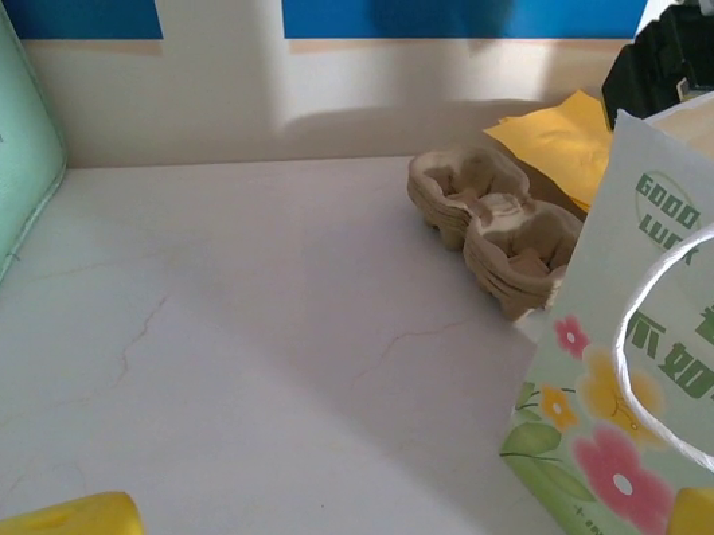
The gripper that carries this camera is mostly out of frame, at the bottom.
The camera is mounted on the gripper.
1. Tell me whether the jaws would still fall short of the bag seen at (690, 390) once pushed 7cm along their axis. (Y/N)
Y.
2. right shift needed to reach the bag seen at (690, 390)? (Y/N)
Y.
